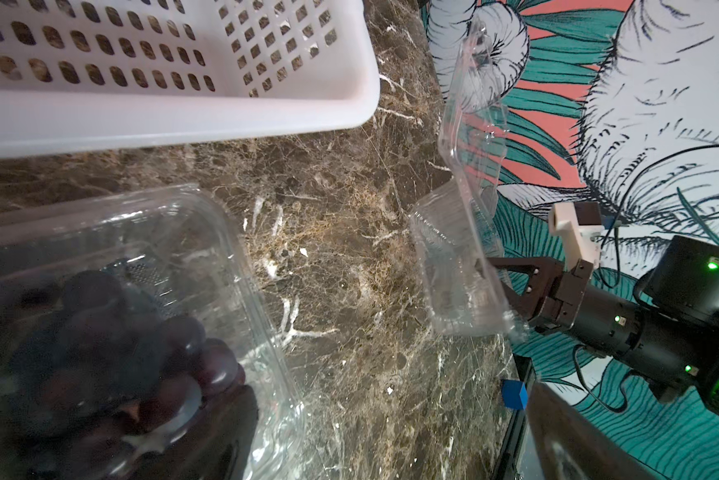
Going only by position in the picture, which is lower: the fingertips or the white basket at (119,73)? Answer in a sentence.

In the picture, the fingertips appear lower than the white basket at (119,73).

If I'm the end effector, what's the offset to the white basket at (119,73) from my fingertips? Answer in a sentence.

Seen from the gripper's frame, the fingertips reach the white basket by moving 6.0 in left, 3.8 in up and 4.6 in forward.

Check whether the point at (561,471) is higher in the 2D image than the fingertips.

No.

